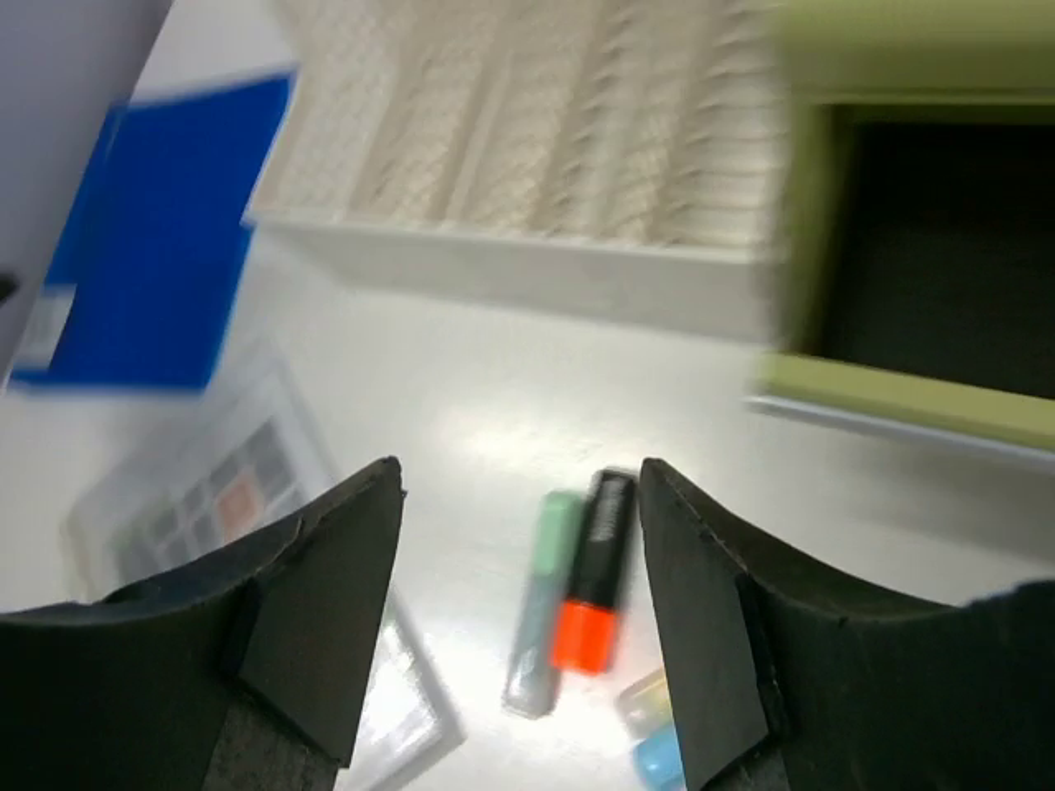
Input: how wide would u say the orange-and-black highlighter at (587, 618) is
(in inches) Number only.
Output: 1.0
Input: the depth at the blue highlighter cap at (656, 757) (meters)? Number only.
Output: 0.305
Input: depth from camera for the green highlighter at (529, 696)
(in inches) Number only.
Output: 13.3
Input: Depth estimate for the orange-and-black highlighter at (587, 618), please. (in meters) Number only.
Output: 0.324
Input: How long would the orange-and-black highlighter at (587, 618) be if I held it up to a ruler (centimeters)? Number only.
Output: 10.2
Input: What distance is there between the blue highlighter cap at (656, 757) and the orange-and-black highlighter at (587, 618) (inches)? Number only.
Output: 2.8
